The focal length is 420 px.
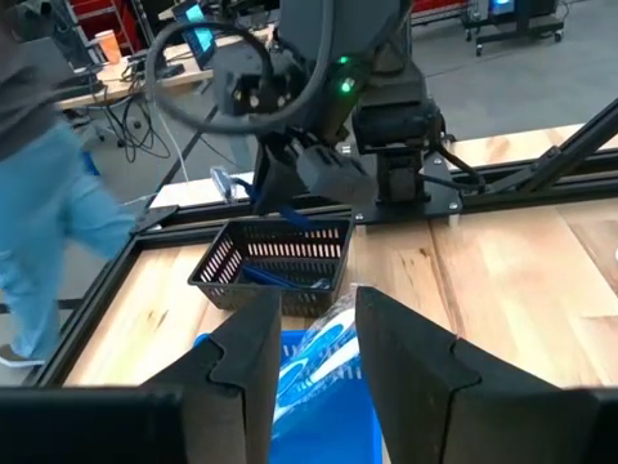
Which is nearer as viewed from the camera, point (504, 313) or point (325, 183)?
point (325, 183)

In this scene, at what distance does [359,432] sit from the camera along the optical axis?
31.7 cm

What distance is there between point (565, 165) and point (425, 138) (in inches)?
6.10

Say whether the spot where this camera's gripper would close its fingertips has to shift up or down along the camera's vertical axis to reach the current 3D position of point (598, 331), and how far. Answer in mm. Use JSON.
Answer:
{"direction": "down", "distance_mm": 62}

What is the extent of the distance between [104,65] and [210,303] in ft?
6.751

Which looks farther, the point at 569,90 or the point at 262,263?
the point at 569,90

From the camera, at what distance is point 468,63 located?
3278 millimetres

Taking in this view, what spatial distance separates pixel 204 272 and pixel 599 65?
10.676 ft

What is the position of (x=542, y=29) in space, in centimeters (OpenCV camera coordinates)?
(180.3, -157.1, 333.3)

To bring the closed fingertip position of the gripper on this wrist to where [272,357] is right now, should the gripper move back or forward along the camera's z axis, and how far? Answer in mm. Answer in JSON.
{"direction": "back", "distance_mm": 23}

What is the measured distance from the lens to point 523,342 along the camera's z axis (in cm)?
35.8

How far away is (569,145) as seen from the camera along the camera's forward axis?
46.3 centimetres

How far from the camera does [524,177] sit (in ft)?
1.583

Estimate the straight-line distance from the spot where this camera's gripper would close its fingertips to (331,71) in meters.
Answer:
0.220

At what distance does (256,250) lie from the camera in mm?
509

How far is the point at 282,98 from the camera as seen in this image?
0.945 feet

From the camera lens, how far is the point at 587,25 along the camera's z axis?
11.311 ft

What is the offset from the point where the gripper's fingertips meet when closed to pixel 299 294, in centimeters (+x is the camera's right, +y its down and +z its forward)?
(-1.3, 3.9, 28.2)

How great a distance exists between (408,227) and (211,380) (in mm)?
470

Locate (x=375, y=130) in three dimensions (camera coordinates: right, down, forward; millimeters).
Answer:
(69, -106, 444)

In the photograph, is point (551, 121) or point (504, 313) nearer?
point (504, 313)

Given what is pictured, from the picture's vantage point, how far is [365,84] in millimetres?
309

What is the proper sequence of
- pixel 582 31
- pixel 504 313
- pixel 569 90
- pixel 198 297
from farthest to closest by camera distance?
1. pixel 582 31
2. pixel 569 90
3. pixel 198 297
4. pixel 504 313

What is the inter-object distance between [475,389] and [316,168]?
222mm

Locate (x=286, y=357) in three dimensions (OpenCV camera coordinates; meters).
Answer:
(-0.019, 0.102, 0.338)

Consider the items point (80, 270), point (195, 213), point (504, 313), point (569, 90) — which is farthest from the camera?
point (569, 90)

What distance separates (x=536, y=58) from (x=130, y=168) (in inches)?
120.52
